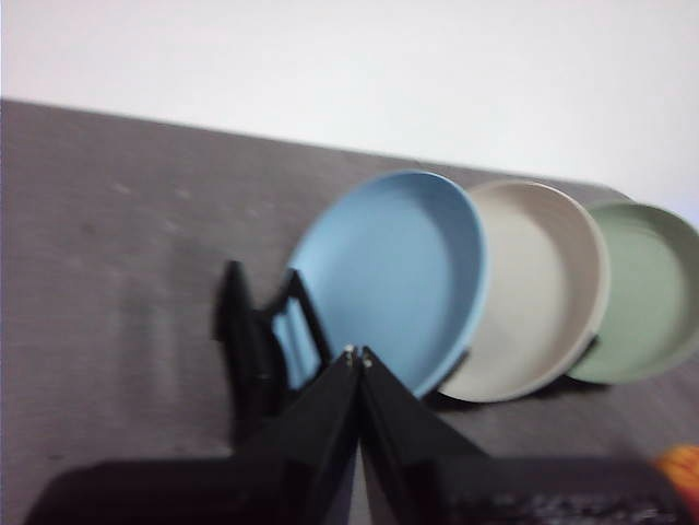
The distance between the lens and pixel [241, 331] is 33.7 cm.
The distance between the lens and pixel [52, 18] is 58.1 cm.
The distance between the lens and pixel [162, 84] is 66.7 cm.
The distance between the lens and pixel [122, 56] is 63.0 cm.
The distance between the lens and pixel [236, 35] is 65.7 cm.
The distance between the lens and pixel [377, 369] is 11.4 cm.
